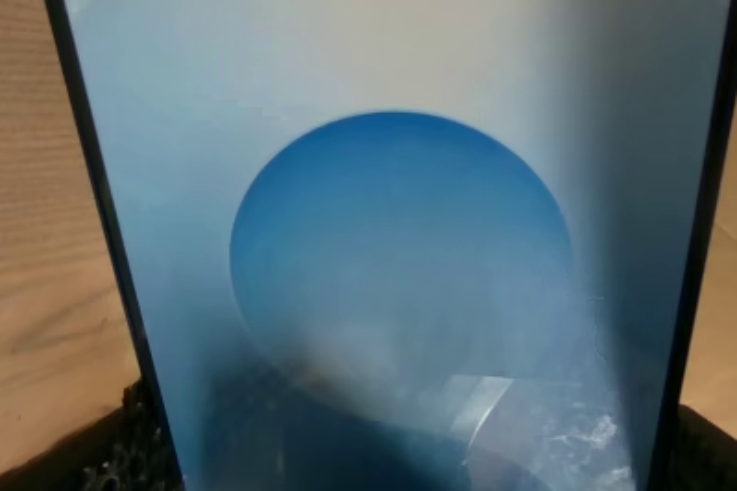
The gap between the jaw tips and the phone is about 56 mm.
